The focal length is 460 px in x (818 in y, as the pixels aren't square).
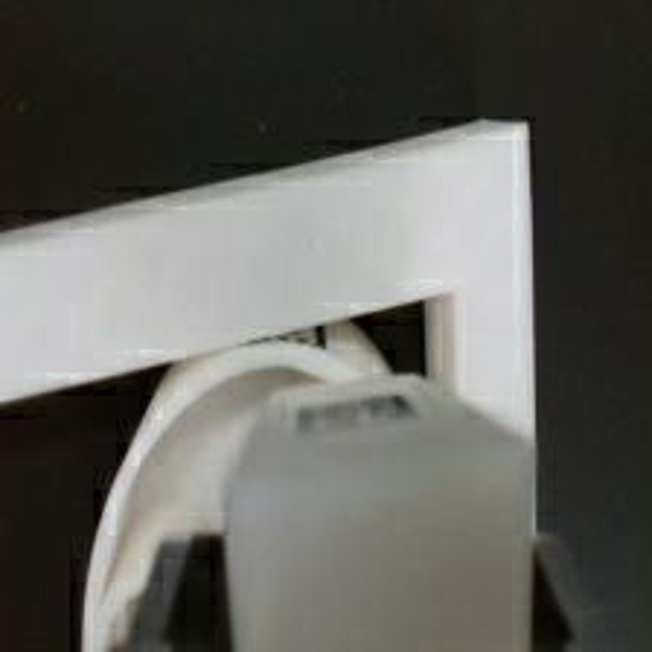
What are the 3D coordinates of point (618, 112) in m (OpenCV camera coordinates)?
(0.088, -0.036, 0.140)

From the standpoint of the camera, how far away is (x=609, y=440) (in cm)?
15.6

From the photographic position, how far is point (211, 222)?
107mm

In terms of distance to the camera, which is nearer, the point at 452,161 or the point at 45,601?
the point at 452,161

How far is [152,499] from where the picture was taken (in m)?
0.13

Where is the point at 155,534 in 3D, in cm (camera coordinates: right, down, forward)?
(-4.4, 3.0, 11.6)

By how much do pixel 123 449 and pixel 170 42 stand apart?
0.07 meters

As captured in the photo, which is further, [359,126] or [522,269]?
[359,126]

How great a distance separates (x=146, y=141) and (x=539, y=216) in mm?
118

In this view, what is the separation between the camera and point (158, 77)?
129mm

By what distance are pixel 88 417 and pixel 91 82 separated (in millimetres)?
56

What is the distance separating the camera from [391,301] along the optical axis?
11.3cm

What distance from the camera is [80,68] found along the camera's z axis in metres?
0.13

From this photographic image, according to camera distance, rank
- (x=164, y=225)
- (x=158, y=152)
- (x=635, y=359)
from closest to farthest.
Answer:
(x=164, y=225)
(x=158, y=152)
(x=635, y=359)

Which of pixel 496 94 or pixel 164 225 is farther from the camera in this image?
pixel 496 94

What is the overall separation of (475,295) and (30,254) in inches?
4.13

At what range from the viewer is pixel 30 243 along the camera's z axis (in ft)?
0.34

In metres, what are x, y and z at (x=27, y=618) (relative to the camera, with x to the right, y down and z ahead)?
(-0.098, 0.054, 0.148)

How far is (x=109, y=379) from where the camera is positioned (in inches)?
5.51

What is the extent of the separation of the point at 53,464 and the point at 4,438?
0.01 m

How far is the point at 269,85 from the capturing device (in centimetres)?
13.2

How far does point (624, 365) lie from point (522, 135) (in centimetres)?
7.3

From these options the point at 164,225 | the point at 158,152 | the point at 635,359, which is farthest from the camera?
the point at 635,359
